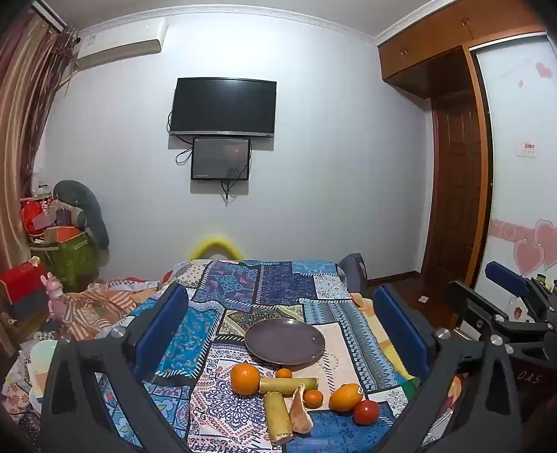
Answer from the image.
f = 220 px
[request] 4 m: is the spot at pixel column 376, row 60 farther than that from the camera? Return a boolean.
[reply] false
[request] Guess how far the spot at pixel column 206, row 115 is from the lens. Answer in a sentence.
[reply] It's 1.30 m away.
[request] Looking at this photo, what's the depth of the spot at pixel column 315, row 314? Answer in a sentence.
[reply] It's roughly 0.63 m from the lens.
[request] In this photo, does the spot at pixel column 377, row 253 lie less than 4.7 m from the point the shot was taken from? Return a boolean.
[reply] true
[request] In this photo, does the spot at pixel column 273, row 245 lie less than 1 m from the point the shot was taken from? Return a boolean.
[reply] false
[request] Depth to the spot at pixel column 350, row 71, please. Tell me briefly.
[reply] 1.53 m or so.
